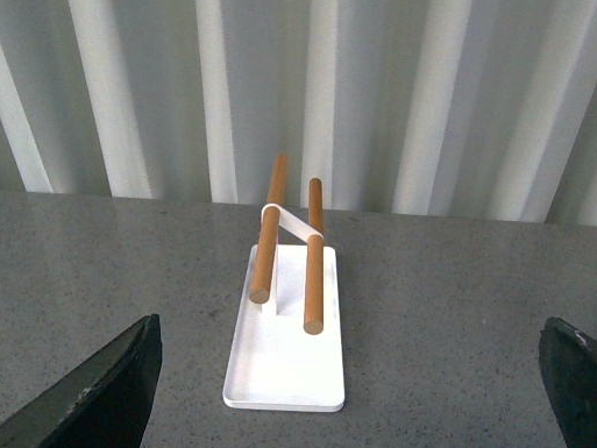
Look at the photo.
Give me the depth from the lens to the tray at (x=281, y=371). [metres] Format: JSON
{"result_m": 0.428}
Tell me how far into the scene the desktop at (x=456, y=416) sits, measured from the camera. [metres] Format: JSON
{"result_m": 0.397}
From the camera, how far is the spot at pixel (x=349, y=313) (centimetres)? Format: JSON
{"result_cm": 50.9}
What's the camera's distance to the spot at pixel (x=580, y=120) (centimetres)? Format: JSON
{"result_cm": 63.8}
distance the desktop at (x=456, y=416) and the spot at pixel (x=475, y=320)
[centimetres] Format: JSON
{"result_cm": 13.7}
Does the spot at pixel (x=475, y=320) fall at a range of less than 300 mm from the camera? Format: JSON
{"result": false}
